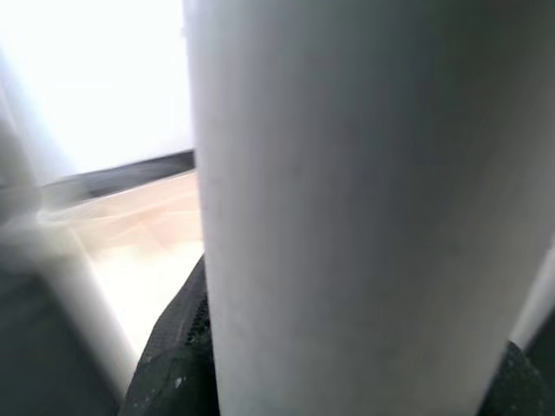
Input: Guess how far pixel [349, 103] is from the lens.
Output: 4.2 cm
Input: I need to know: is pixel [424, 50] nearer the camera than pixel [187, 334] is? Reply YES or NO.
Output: YES
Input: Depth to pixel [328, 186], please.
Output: 4.6 cm
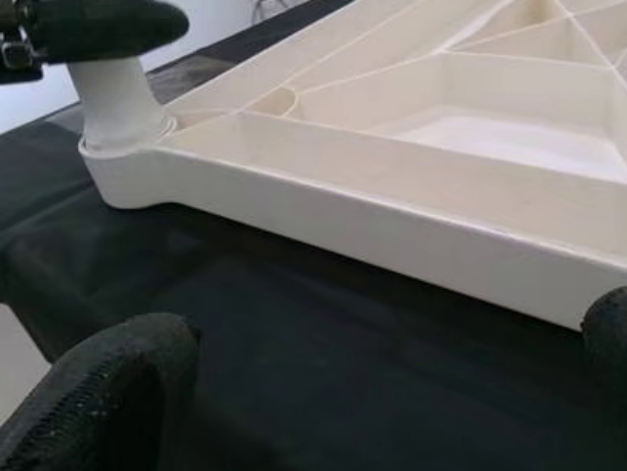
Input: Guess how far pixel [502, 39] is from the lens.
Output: 32.5 cm
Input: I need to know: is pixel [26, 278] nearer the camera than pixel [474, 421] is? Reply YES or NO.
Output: NO
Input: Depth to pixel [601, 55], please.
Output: 28.7 cm
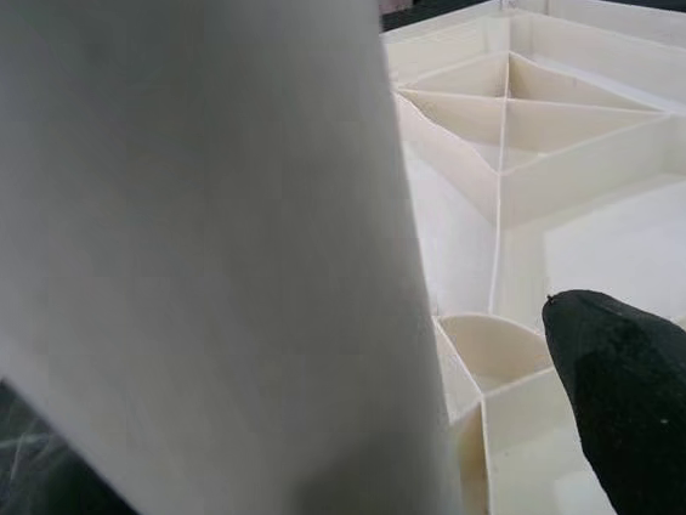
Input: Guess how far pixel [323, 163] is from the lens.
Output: 5.6 cm
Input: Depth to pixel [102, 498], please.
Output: 6.2 cm
